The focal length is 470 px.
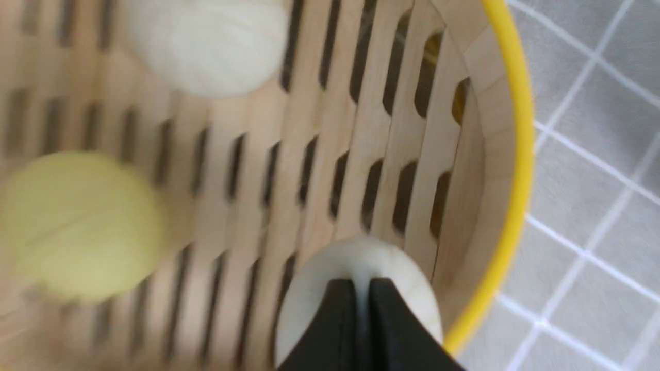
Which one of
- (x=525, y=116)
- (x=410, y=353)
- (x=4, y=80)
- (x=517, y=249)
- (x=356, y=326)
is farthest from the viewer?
(x=517, y=249)

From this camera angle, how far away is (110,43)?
0.658ft

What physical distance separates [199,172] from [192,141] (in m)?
0.014

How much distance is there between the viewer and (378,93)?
20.3 centimetres

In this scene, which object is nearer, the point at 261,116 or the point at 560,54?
the point at 261,116

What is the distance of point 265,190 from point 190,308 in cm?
6.1

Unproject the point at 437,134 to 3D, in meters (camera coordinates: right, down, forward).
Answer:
(0.042, -0.026, 0.202)

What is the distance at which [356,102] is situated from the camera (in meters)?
0.206

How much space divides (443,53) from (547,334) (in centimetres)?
14.8

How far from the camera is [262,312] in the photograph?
20.5 cm

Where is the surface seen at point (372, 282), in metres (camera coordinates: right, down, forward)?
(0.008, 0.021, 0.112)

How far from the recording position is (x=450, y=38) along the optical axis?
0.671ft

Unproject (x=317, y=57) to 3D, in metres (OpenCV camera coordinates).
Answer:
(-0.010, -0.060, 0.206)

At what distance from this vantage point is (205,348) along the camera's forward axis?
204mm

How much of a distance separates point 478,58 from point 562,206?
9.4 centimetres

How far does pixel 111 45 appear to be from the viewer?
201 mm

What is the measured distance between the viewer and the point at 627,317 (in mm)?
236

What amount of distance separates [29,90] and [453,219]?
7.32 inches

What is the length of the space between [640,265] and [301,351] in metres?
0.221

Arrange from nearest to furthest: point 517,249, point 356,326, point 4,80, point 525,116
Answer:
point 356,326, point 525,116, point 4,80, point 517,249

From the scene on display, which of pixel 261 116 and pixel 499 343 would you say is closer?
pixel 261 116

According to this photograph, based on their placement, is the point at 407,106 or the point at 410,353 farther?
the point at 407,106

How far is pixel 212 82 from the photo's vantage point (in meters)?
0.198
